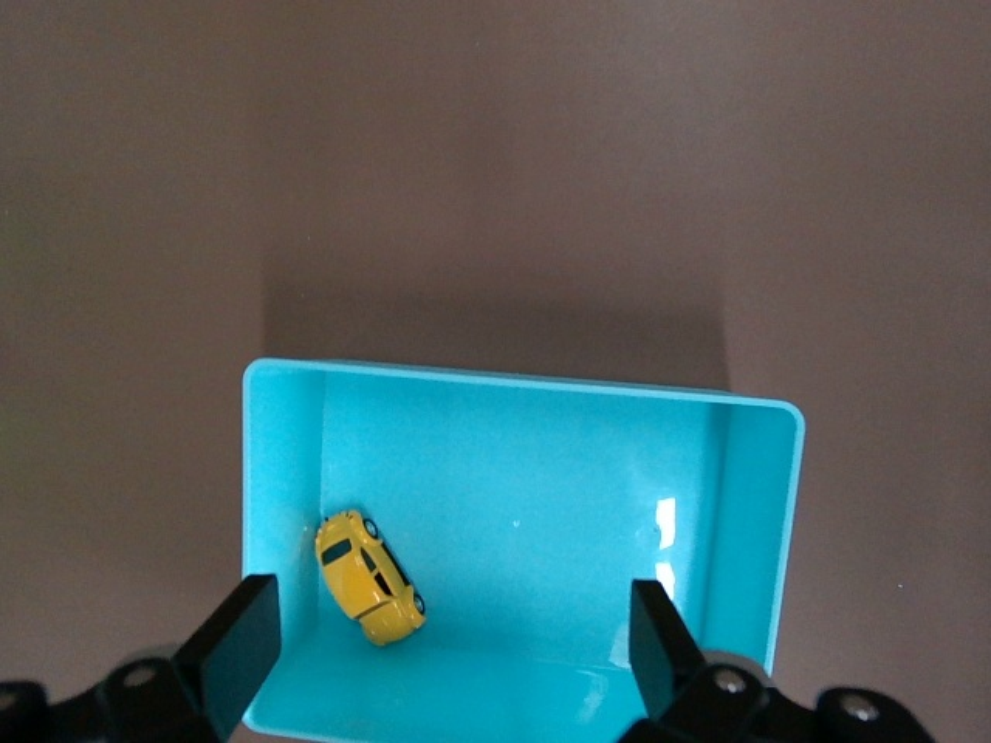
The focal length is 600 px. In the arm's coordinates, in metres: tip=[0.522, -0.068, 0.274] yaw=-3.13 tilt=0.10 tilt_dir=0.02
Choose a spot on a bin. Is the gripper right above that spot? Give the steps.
Bin: at (759, 513)
Where the gripper would land: (520, 412)
Error right in the picture ≈ 0.153 m
Error up in the picture ≈ -0.053 m
Picture right, in the arm's axes = (cos(yaw), sin(yaw)) = (cos(-3.13), sin(-3.13)) = (-1.000, -0.012)
Picture up, in the arm's axes = (-sin(yaw), cos(yaw)) = (0.012, -1.000)
Move = error right · picture right + error up · picture up = 0.153 · (-1.000, -0.012) + (-0.053) · (0.012, -1.000) = (-0.154, 0.051) m
New position = tip + move = (0.522, -0.068) + (-0.154, 0.051) = (0.368, -0.017) m
Distance to move = √((-0.154)² + 0.051²) = 0.162 m
Lined up (within 0.02 m)? 0.162 ≥ 0.02, so no
